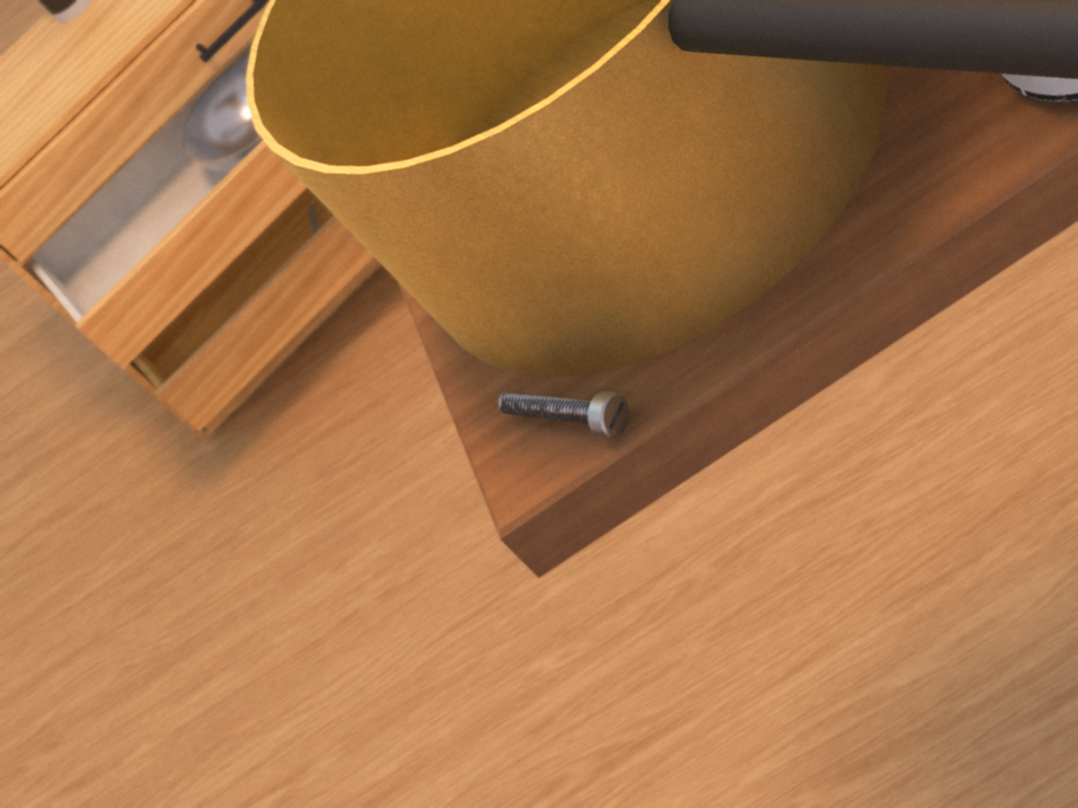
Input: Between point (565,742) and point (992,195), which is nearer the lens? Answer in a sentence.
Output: Looking at point (992,195) and point (565,742), the camera sits closer to point (992,195).
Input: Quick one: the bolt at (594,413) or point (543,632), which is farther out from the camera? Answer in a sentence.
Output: Of point (543,632) and the bolt at (594,413), the one farther from the camera is point (543,632).
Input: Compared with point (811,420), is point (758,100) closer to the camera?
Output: Yes
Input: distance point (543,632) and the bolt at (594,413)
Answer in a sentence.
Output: The distance separating point (543,632) and the bolt at (594,413) is roughly 1.31 m.
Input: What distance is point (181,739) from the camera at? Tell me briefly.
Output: The picture puts point (181,739) at a depth of 2.09 m.
